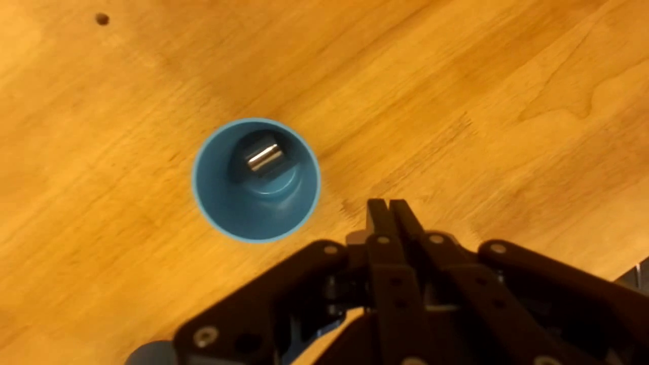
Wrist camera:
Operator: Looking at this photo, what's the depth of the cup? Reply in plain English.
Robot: 287 mm, roughly.
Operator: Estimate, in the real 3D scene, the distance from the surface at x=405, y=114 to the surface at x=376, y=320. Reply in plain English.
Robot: Best guess: 248 mm.
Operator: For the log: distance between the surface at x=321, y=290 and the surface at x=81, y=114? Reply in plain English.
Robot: approx 270 mm
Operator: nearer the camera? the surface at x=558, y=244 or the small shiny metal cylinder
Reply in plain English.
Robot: The small shiny metal cylinder, I think.
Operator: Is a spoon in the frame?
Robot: No.
